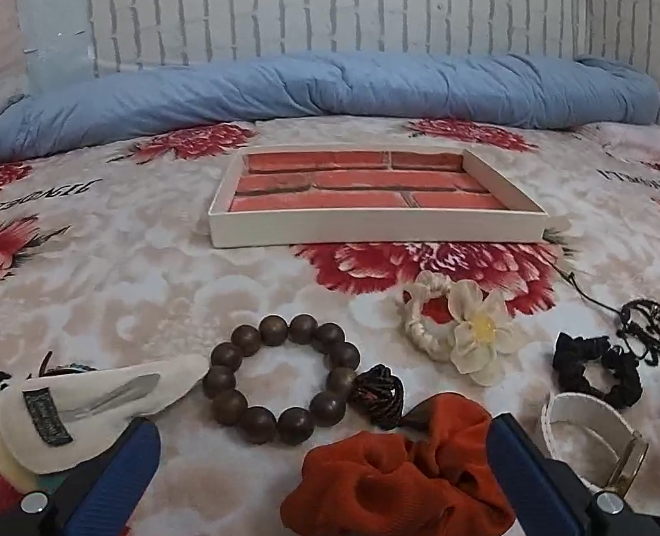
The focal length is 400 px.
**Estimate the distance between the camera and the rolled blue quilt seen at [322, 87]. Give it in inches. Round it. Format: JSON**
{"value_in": 33}

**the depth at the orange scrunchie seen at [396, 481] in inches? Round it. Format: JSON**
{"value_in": 5}

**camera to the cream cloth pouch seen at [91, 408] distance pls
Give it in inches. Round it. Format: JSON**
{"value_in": 7}

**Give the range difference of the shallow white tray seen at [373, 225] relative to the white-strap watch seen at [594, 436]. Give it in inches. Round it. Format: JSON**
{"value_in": 7}

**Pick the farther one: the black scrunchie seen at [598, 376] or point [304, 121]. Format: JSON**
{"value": "point [304, 121]"}

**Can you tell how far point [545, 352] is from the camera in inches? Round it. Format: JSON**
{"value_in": 10}

